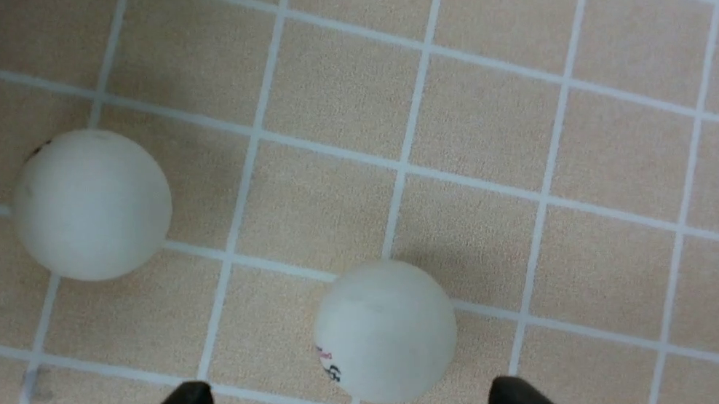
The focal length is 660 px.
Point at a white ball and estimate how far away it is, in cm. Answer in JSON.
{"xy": [91, 199], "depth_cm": 16.0}
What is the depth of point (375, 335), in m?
0.168
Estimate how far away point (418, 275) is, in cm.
17.8
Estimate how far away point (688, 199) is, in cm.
21.9
